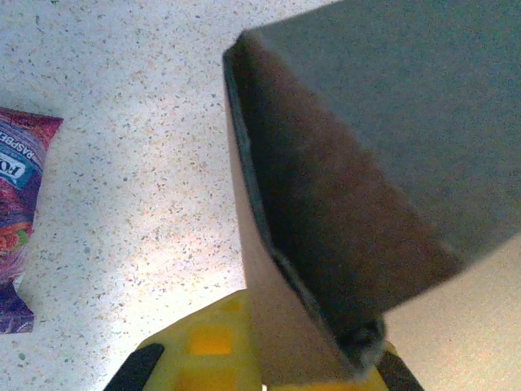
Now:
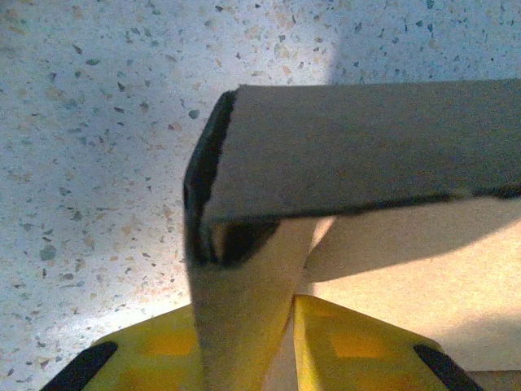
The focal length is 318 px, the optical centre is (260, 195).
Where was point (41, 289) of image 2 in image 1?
[88, 265]
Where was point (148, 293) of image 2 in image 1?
[132, 257]
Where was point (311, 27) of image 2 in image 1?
[161, 128]
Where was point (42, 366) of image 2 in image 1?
[98, 298]
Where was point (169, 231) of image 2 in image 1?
[132, 228]
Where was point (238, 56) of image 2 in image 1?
[134, 151]
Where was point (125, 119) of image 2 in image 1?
[99, 190]
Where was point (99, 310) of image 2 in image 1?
[114, 269]
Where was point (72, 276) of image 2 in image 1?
[98, 257]
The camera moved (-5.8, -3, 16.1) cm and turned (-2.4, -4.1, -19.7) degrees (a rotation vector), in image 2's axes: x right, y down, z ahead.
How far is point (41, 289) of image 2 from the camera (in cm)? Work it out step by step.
Match in image 1: (88, 265)
Lens distortion: small
With the camera's turn undone = (88, 265) rotated by (2.4, 4.1, 19.7) degrees = (106, 194)
Disparity in y = 194 - 289 = -95 px
Pixels from centre = 194 - 195 = -1 px
Depth = (focal length * move down - pixels from centre * move ahead) / disparity = (318 * (-3) - (-1) * 16.1) / (-95) = (-954 - (-16.1)) / (-95) = -937.9 / (-95) = 9.9 cm
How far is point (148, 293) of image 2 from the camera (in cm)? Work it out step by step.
Match in image 1: (132, 257)
Lens distortion: small
With the camera's turn undone = (132, 257) rotated by (2.4, 4.1, 19.7) degrees = (147, 201)
Disparity in y = 201 - 293 = -92 px
Pixels from centre = 201 - 195 = 6 px
Depth = (focal length * move down - pixels from centre * move ahead) / disparity = (318 * (-3) - 6 * 16.1) / (-92) = (-954 - 96.6) / (-92) = -1050.6 / (-92) = 11.4 cm
